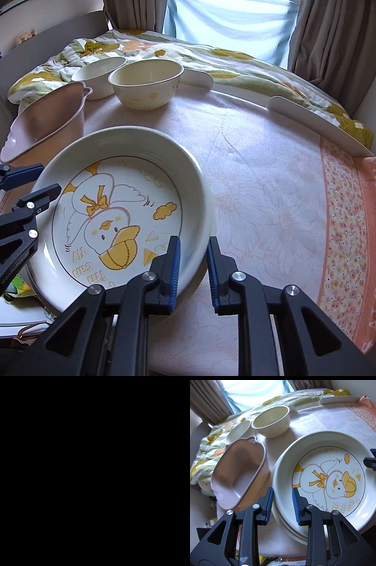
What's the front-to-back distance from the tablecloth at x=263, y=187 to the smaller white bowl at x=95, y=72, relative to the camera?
3.5 inches
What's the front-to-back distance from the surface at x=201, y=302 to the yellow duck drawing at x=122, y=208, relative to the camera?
0.9 inches
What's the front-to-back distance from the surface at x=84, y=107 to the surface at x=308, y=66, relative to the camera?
21.5 inches
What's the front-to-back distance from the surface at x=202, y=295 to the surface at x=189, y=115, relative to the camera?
4.6 inches
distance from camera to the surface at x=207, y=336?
4.5 inches
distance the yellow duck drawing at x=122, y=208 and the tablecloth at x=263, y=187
6.1 inches
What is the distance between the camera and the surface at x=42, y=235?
5.0 inches
